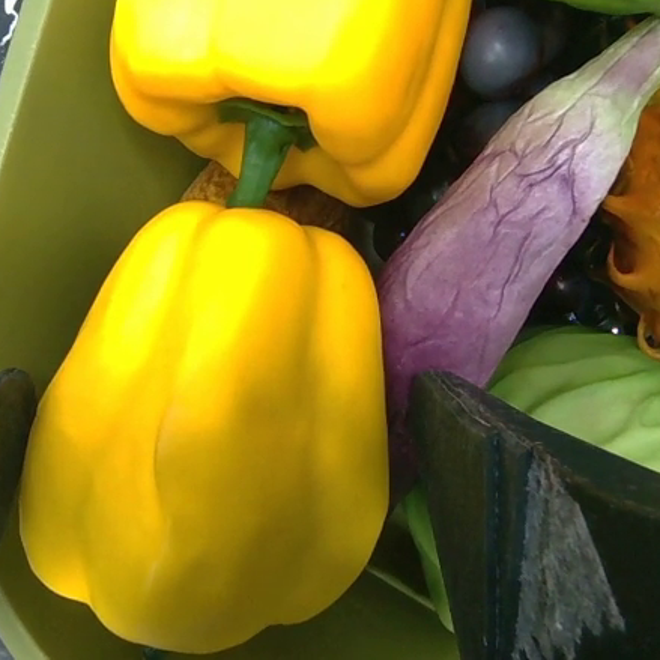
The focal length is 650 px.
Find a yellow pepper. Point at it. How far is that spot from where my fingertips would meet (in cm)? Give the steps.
Where the fingertips would meet: at (221, 381), depth ≈ 14.9 cm
Yellow pepper: at (286, 36), depth ≈ 11.3 cm
Forward = object depth - fingertip depth = 11.3 - 14.9 = -3.6 cm
Right of the fingertips ≈ 1.3 cm
Down from the fingertips ≈ -6.4 cm
Total distance = √(forward² + right² + down²) = √((-3.6)² + 1.3² + (-6.4)²) = 7.5 cm
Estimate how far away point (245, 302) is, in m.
0.119
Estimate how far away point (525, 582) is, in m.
0.089
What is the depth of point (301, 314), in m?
0.126
